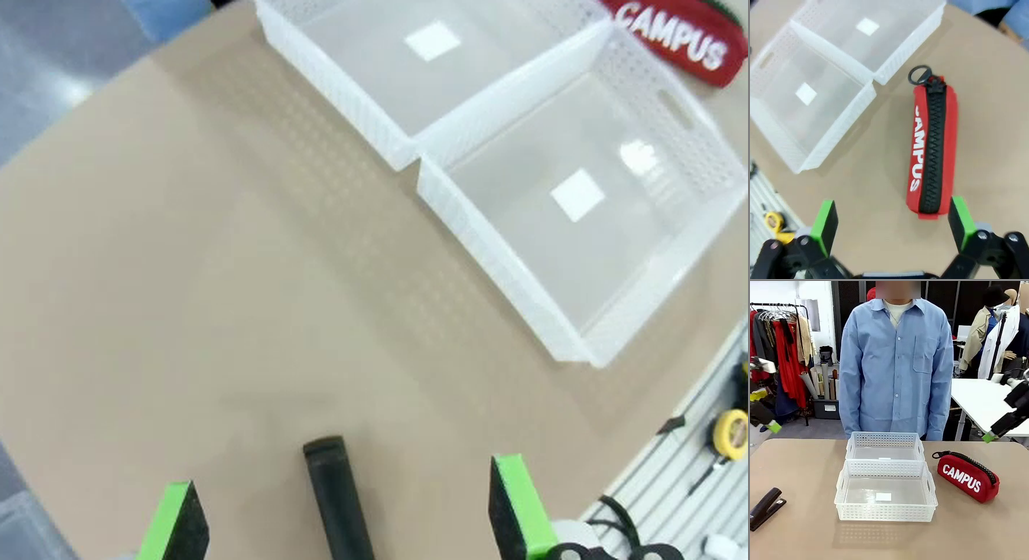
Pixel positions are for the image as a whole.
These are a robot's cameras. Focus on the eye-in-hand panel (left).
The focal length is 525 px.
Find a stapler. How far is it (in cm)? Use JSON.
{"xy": [341, 517], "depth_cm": 36.0}
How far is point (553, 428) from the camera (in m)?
0.41
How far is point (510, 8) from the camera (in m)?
0.46
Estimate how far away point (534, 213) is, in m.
0.43
